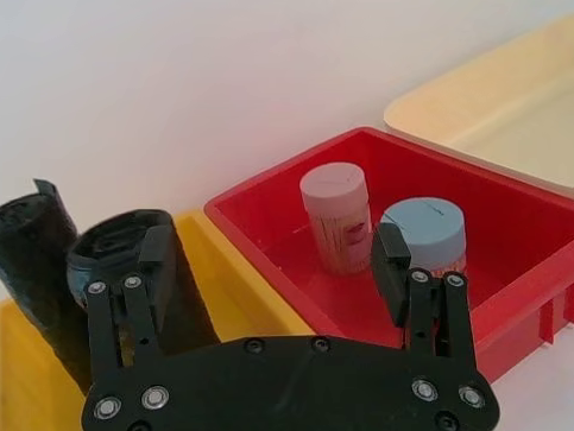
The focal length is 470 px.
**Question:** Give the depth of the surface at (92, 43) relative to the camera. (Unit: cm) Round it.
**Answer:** 36 cm.

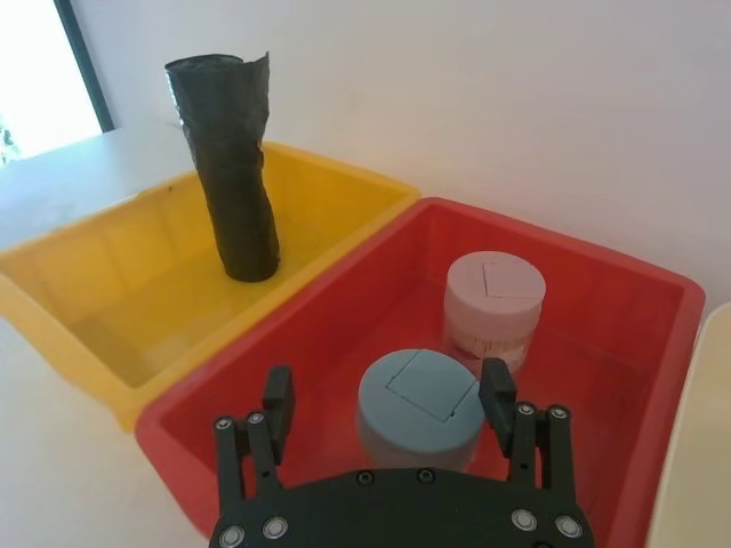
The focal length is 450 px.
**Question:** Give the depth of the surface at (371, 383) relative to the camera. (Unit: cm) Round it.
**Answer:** 18 cm.

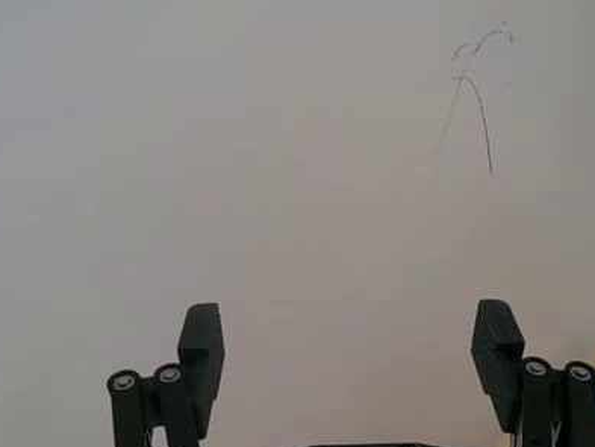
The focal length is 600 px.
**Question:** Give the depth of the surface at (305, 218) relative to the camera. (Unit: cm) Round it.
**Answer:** 49 cm.

